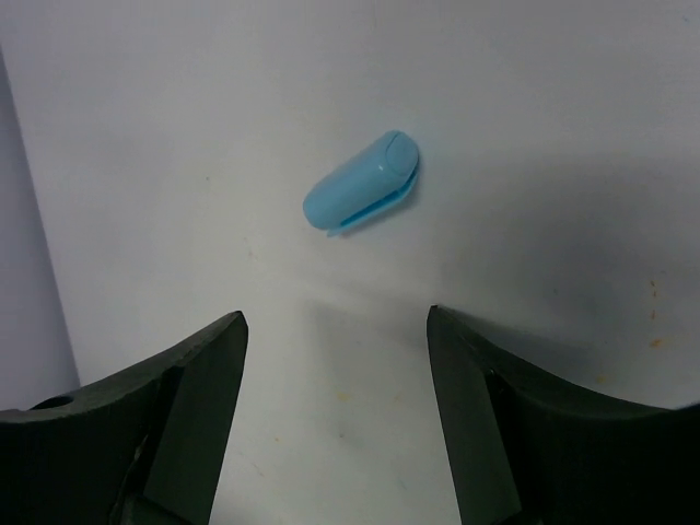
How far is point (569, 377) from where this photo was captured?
0.405 feet

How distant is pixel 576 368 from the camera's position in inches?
4.78

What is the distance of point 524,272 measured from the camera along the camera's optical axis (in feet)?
0.411

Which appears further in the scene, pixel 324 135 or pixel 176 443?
pixel 324 135

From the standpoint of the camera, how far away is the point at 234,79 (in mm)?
188

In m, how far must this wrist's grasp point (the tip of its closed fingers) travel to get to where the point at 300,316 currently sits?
0.050

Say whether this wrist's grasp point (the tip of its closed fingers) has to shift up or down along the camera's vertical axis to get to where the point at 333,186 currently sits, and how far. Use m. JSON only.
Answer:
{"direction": "up", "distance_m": 0.046}

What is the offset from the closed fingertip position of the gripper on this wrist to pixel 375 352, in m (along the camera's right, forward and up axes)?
(0.015, 0.022, -0.015)

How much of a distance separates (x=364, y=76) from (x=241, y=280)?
4.75 inches

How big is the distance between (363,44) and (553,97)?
0.065 m

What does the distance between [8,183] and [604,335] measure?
1.770ft

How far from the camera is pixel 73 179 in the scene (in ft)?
1.132

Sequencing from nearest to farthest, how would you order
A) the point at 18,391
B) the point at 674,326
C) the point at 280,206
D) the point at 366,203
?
the point at 674,326 < the point at 366,203 < the point at 280,206 < the point at 18,391

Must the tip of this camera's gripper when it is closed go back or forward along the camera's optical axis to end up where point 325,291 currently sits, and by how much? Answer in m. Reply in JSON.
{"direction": "forward", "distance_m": 0.032}

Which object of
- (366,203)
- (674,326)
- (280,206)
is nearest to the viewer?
(674,326)

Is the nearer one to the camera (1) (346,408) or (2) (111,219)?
(1) (346,408)

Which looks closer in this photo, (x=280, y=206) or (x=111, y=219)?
(x=280, y=206)

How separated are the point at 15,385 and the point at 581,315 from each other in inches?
22.89

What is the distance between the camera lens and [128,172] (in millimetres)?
277

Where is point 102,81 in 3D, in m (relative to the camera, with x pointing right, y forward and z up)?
(-0.159, 0.272, 0.117)

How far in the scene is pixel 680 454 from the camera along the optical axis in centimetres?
4.0

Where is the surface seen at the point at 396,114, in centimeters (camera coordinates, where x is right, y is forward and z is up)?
(1.4, 14.1, 4.9)

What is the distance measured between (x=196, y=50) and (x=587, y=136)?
0.177 metres

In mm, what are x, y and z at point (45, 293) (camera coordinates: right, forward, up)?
(-346, 483, -31)

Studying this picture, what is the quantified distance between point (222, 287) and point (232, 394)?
111 millimetres

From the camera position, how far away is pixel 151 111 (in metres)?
0.241

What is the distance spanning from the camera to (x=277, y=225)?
0.192 meters
